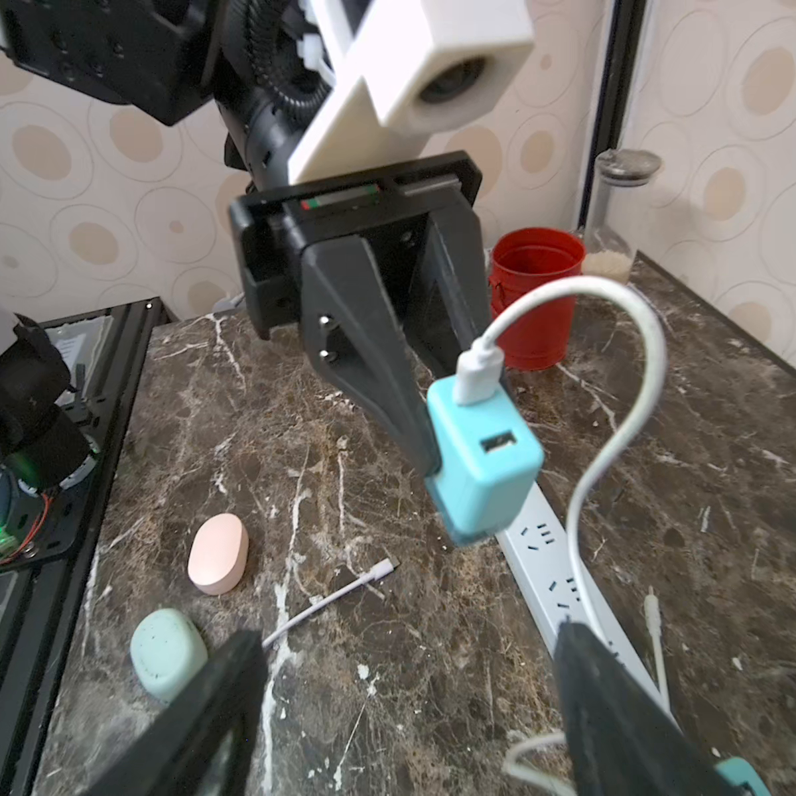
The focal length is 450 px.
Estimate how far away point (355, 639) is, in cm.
32.9
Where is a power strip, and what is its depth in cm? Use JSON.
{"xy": [536, 540], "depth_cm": 33.5}
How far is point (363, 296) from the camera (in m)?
0.147
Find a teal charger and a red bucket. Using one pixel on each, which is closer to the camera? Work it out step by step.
Teal charger: at (491, 452), depth ≈ 13.6 cm
Red bucket: at (540, 255), depth ≈ 50.4 cm
Compare the depths: 13.6 < 50.4
Closer: teal charger
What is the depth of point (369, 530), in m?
0.388
